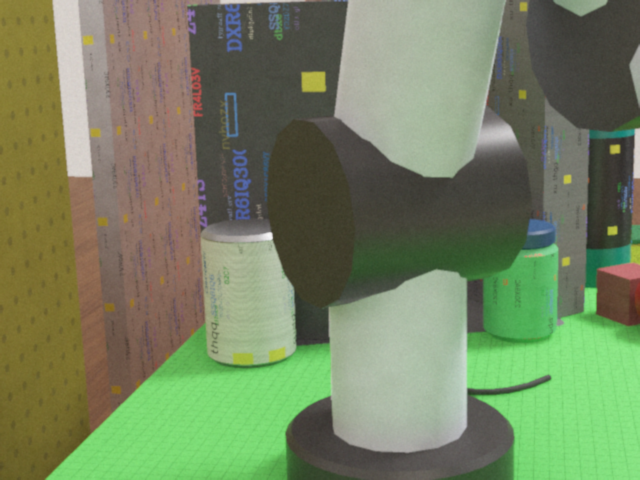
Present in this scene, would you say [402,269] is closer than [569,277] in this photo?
Yes

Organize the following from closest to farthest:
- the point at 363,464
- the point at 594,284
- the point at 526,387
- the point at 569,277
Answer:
the point at 363,464 < the point at 526,387 < the point at 569,277 < the point at 594,284

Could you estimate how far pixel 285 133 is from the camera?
60.1 cm

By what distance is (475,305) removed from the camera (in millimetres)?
1005

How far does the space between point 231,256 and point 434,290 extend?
27.6cm

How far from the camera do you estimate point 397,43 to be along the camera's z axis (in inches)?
20.99

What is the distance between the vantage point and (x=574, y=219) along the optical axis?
0.944m

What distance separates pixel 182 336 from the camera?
2353mm

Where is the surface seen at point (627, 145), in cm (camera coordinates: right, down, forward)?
(29.9, -9.2, 102.6)

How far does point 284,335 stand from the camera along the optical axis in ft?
2.818

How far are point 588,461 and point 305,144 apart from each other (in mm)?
277

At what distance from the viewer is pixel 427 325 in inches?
23.38

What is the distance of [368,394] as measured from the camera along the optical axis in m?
0.605

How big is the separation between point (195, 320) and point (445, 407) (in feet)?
6.121

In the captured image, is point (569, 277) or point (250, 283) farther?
point (569, 277)

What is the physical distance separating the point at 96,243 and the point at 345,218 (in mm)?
3908

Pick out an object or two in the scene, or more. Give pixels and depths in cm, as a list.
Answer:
- jar [525,291]: 87.8 cm

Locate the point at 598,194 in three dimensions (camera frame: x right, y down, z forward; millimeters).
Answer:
(272, -44, 1029)
